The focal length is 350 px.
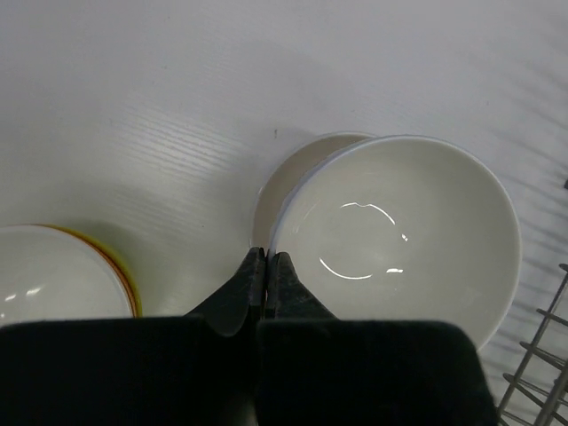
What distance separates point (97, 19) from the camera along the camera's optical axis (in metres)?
0.23

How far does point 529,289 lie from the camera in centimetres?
30.3

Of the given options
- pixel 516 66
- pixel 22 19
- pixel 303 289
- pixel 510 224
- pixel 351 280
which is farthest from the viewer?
pixel 516 66

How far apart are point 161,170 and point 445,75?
9.05 inches

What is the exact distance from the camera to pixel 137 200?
0.25 m

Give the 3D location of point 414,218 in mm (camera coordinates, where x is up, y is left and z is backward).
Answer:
(0, -70, -190)

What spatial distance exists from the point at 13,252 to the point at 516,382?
0.37m

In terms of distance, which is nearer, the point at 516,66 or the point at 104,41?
the point at 104,41

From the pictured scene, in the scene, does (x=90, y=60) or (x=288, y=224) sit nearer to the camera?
(x=288, y=224)

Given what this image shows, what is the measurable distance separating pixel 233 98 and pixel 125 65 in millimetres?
77

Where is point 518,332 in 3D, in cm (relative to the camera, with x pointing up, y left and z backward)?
(-10.2, -20.7, -30.6)

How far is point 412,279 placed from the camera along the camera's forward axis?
7.69 inches

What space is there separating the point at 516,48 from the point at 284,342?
34.1cm

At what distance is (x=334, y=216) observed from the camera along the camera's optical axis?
191 millimetres

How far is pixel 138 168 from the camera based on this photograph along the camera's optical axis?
246 mm

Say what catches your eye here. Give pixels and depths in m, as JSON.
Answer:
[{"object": "round white bowl", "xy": [399, 231], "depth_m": 0.195}]

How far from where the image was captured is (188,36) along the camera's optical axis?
24.2cm

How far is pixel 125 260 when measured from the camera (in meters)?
0.25
